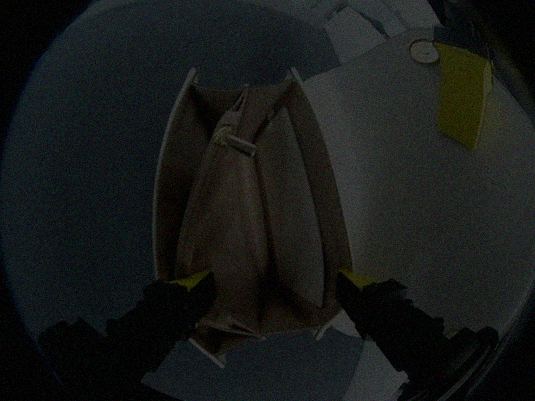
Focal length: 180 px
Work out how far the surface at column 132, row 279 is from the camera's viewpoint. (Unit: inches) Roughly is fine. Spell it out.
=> five inches
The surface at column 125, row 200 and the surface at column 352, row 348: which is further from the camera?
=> the surface at column 352, row 348
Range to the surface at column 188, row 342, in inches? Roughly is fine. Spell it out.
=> six inches
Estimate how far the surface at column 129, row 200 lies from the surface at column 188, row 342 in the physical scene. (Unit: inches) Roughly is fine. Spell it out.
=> seven inches
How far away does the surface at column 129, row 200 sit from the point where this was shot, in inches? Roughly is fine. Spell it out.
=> five inches
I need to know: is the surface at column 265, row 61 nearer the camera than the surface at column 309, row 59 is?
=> yes
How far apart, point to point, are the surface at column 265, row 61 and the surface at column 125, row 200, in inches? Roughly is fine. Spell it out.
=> twelve inches
